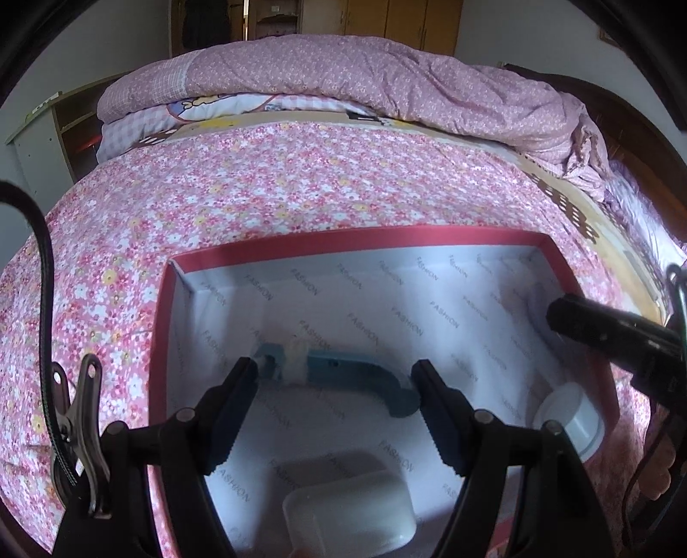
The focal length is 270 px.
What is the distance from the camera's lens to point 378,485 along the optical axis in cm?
8.5

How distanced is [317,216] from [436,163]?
262mm

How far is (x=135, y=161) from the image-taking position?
0.283 meters

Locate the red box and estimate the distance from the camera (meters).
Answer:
[159,344], 0.095 meters

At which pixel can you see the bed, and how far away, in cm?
[301, 189], 23.8 cm

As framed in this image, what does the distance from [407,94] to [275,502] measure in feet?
2.400

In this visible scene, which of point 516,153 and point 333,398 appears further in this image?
point 516,153

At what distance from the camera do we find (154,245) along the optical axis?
0.168 metres

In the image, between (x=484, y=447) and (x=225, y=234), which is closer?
(x=484, y=447)

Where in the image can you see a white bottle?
(572, 415)

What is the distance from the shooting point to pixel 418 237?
0.158 m

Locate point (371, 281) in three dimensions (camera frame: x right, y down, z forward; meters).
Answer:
(0.017, 0.002, 0.162)

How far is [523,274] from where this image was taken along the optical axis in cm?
19.0

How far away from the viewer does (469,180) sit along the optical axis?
344mm

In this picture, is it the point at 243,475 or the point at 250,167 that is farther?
the point at 250,167

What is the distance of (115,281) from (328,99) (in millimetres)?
594

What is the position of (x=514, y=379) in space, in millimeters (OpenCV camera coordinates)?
(111, 63, 136)

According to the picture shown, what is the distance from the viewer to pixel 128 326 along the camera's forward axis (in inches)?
4.83

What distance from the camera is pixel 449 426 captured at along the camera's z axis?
71 mm

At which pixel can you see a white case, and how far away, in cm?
(350, 516), 7.5 cm

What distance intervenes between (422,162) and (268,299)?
12.66 inches
